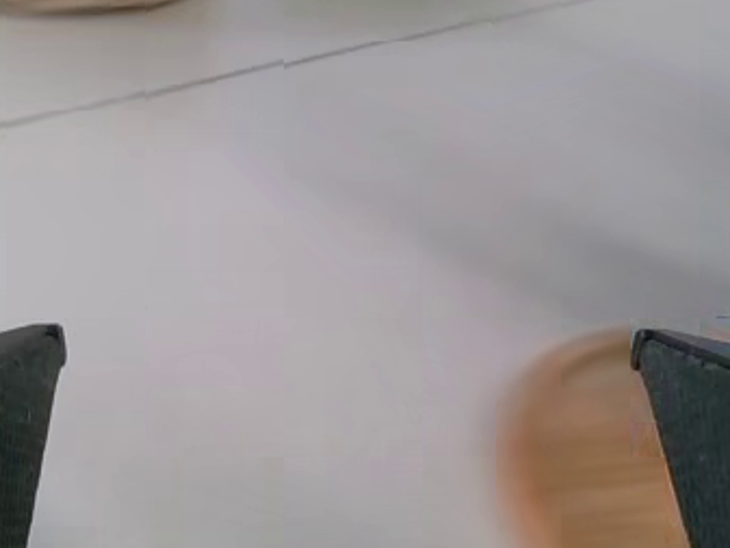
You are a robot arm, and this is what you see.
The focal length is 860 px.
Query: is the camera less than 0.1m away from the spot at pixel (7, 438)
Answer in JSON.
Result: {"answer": true}
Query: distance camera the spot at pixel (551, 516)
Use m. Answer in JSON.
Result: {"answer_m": 0.204}
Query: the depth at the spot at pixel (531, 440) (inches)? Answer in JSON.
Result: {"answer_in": 8.7}
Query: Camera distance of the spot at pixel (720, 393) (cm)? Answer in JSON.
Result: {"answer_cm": 8.8}
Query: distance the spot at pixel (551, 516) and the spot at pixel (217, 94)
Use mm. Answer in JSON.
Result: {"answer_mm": 227}
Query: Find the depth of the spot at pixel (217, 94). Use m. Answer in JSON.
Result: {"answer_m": 0.356}
